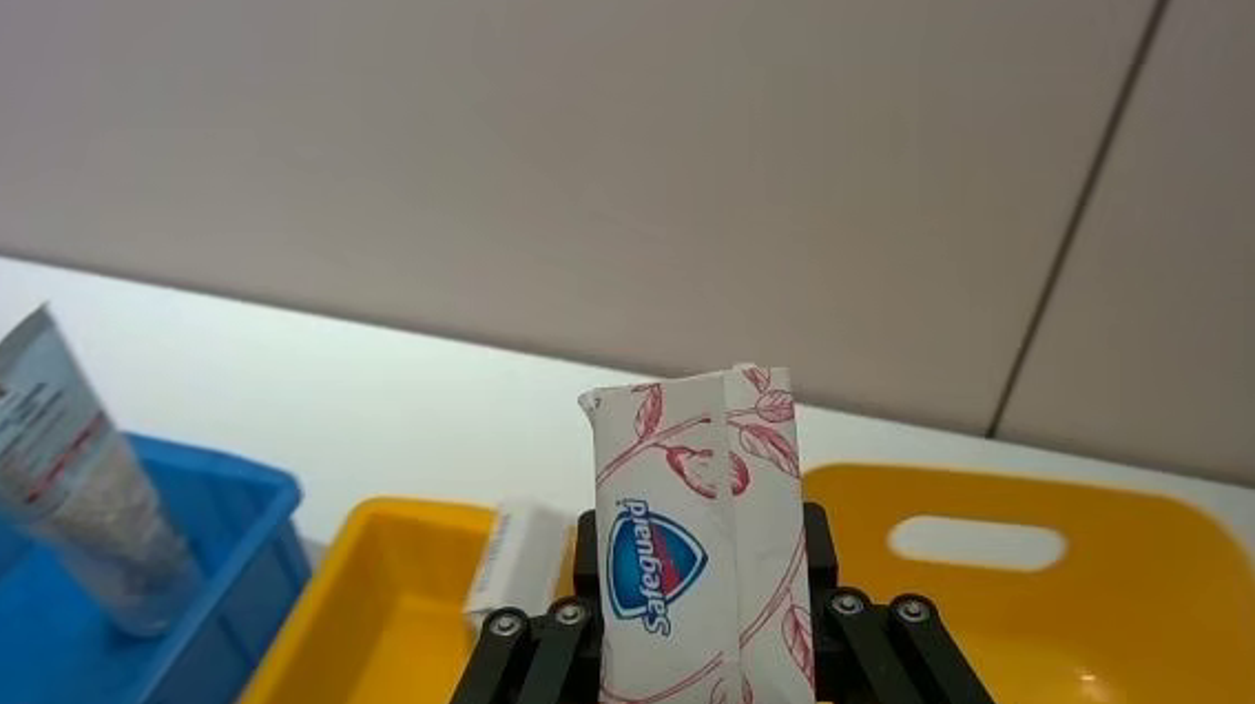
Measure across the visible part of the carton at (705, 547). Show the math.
True size ≈ 3.6 cm
Opposite edges: (598, 554), (801, 541)
Size in the image = √((801 − 598)² + (554 − 541)²) = 203 px
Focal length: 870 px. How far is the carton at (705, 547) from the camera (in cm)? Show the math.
Distance = focal length × true size / size in the image = 870 × 3.6 / 203 = 15.4 cm
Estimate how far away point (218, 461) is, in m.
0.443
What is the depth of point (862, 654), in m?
0.149
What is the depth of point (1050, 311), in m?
0.517
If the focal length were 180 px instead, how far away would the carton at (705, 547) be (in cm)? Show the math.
Distance = focal length × true size / size in the image = 180 × 3.6 / 203 = 3.2 cm
